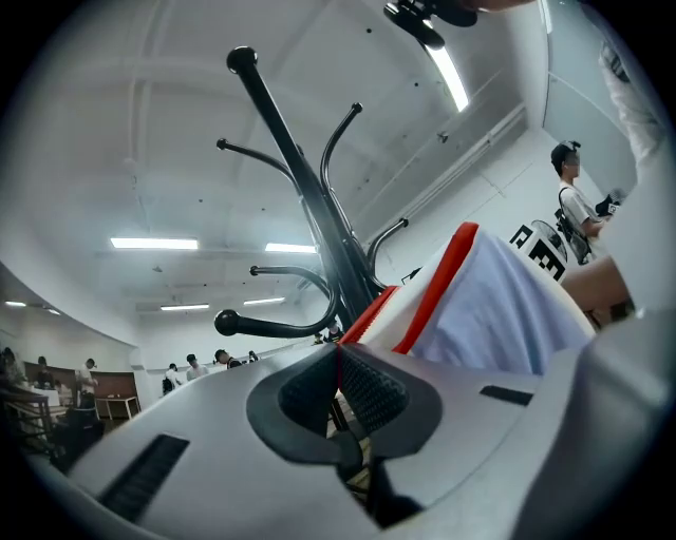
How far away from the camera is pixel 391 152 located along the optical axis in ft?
8.283

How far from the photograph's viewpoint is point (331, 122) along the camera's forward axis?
182.0cm

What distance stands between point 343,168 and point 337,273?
2955 mm

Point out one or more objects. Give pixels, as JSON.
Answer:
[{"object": "rack", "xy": [307, 201]}, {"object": "garment", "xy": [496, 307]}]

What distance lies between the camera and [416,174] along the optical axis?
2.716 meters

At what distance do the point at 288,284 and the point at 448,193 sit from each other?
195.75 inches

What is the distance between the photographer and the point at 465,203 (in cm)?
221.0

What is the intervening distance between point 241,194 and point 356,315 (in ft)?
9.265

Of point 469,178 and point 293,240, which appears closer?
point 469,178

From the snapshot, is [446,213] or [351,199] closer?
[446,213]

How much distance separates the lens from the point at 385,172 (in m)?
2.916

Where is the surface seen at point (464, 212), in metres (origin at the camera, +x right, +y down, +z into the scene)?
(2.229, -0.905, 2.235)

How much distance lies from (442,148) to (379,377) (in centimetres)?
354.5

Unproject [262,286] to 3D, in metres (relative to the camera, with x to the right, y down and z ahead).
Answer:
(-2.263, 0.677, 4.679)

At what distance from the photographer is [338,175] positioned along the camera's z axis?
2.656 meters

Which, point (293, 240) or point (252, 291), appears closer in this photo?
point (293, 240)

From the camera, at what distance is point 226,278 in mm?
3675

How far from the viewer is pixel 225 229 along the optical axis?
259.9cm
